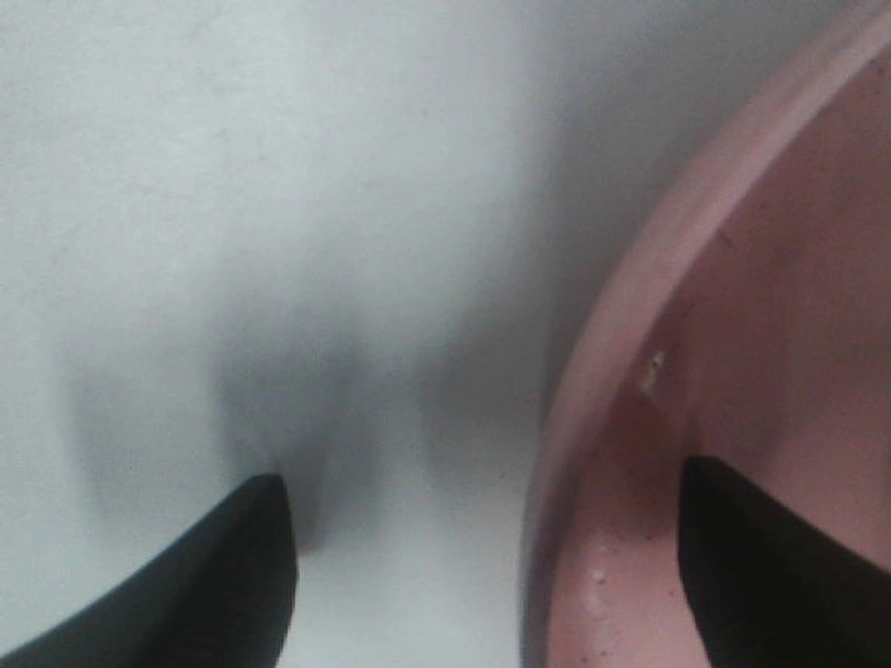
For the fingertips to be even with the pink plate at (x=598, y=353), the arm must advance 0.7cm.
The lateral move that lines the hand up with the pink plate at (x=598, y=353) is 2.0cm to the right.
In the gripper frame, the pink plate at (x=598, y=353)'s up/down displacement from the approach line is 2.6cm up.
